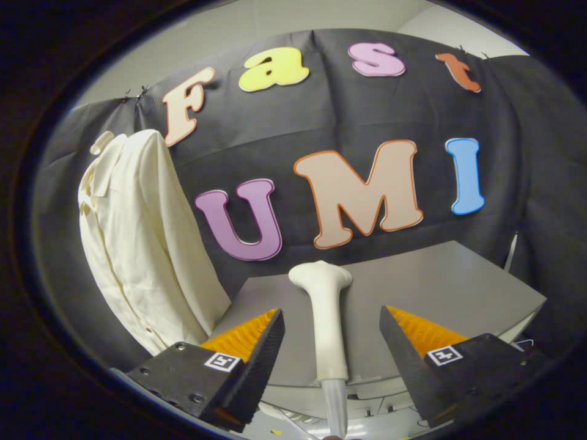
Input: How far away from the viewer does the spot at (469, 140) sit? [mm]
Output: 388
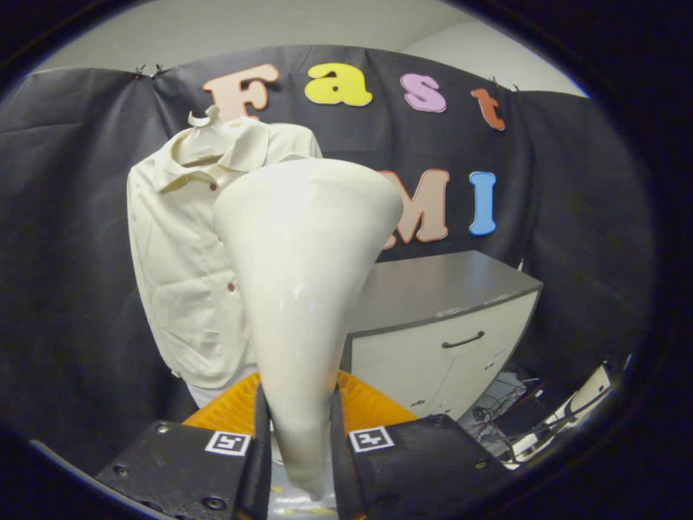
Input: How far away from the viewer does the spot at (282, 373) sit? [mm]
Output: 93
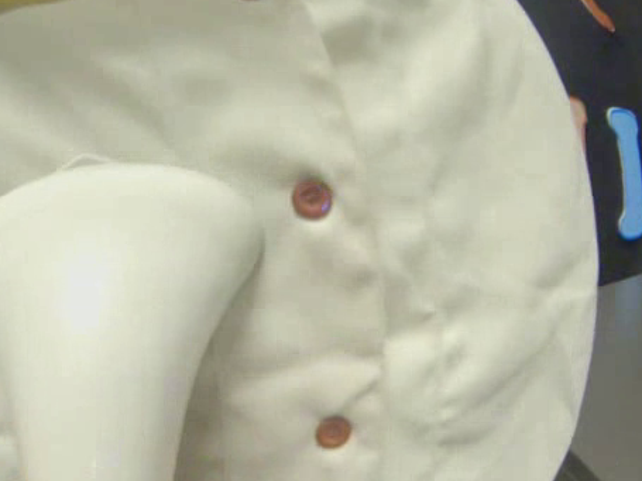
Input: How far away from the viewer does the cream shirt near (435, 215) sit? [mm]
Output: 177
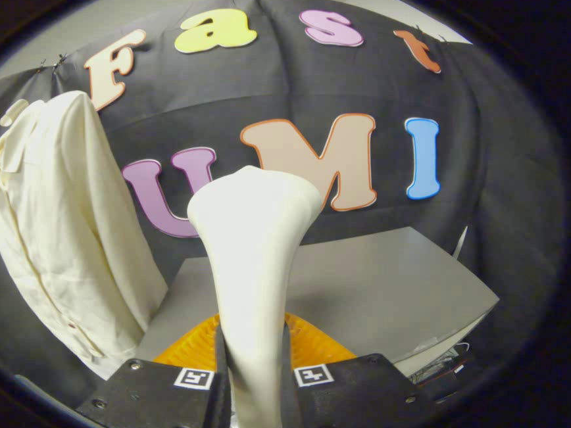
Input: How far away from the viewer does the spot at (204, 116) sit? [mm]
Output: 439
